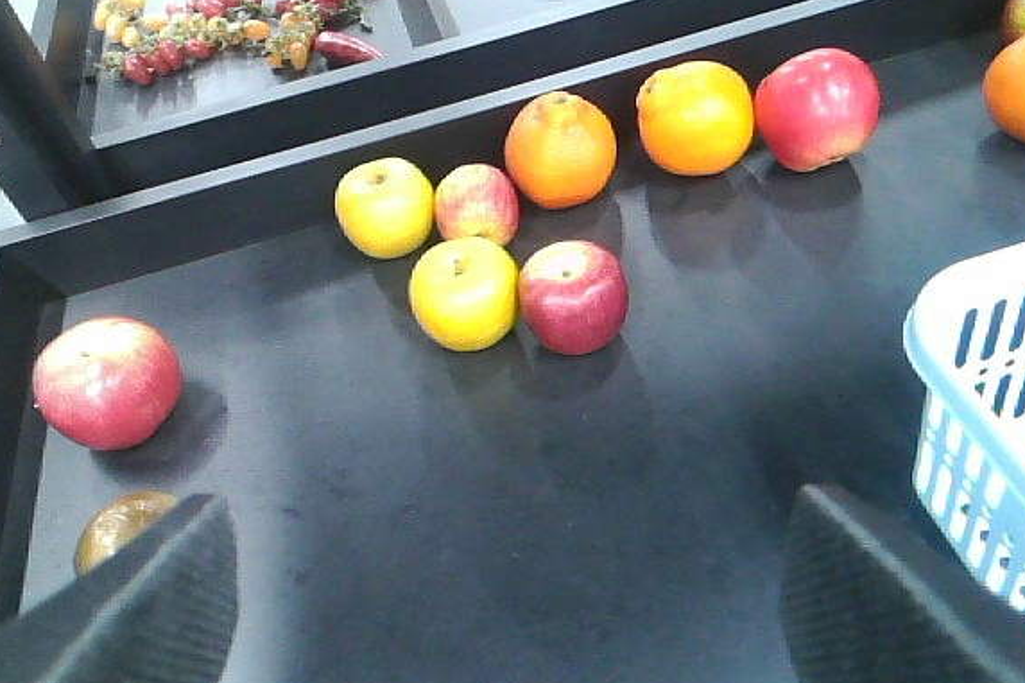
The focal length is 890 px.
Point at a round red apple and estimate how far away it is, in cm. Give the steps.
Position in the image: (110, 375)
Edge pixels: (43, 348), (169, 411)
Span in the image = √((169 − 43)² + (411 − 348)²) = 141 px
Physical span ≈ 9.5 cm
Depth = focal length × physical span / span in the image = 890 × 9.5 / 141 = 60.0 cm
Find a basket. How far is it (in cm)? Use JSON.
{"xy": [1002, 328], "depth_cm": 47.2}
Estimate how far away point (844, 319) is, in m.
0.631
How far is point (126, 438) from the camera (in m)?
0.621
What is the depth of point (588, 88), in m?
0.769
